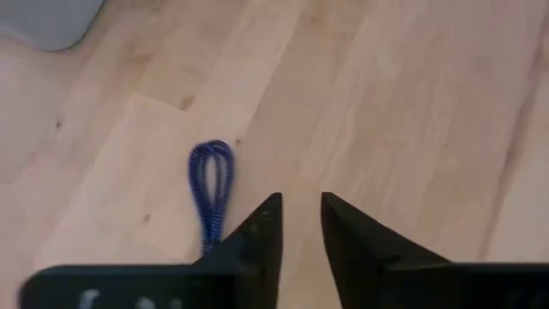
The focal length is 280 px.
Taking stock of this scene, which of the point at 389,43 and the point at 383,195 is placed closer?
the point at 383,195

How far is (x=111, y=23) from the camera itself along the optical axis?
22.4 centimetres

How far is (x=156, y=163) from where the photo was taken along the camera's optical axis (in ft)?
0.673

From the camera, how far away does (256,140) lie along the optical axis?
0.684 feet

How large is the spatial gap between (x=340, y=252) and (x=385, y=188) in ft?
0.450

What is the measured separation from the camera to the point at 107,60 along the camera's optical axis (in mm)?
218

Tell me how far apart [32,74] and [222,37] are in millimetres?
152

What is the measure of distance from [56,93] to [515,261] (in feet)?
1.188

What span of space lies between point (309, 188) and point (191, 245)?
93 mm

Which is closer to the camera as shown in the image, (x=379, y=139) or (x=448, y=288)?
(x=448, y=288)

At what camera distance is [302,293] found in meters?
0.190

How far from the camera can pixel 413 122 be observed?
0.693 feet

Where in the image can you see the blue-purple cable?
(211, 179)

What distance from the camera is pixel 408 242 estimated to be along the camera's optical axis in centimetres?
6.4

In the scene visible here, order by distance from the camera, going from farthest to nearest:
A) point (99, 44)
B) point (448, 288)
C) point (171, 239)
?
point (99, 44) → point (171, 239) → point (448, 288)

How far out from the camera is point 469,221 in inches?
7.83

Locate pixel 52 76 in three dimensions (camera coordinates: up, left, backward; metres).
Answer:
(0.063, 0.176, -0.216)

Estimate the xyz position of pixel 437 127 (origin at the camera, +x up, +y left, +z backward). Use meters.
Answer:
(0.023, -0.123, -0.211)
